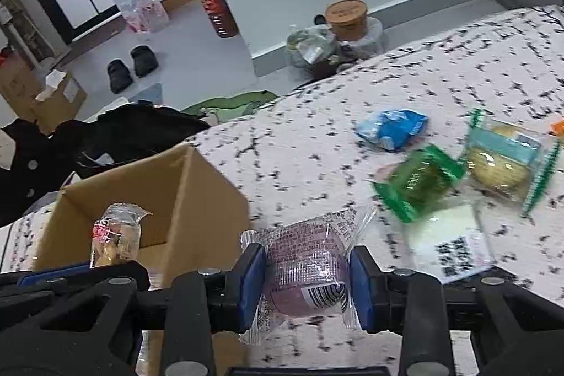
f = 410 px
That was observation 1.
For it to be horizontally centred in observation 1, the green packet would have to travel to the left.
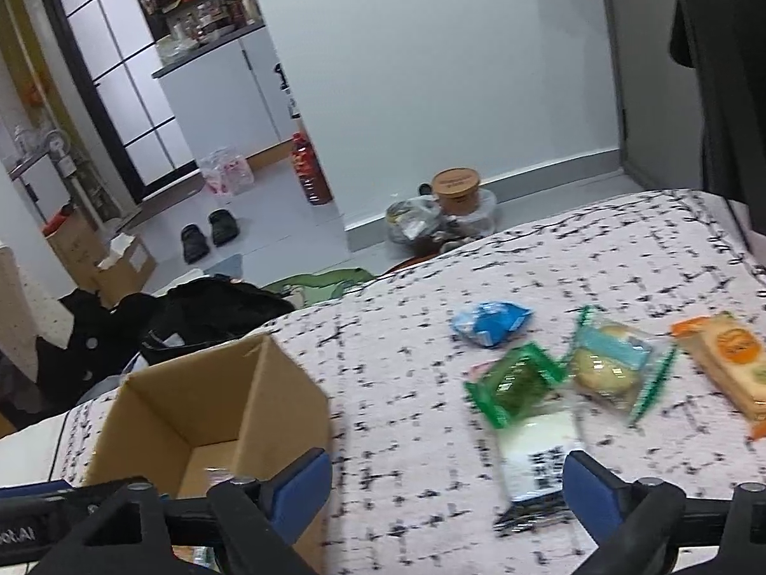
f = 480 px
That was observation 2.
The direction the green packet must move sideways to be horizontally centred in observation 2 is left.
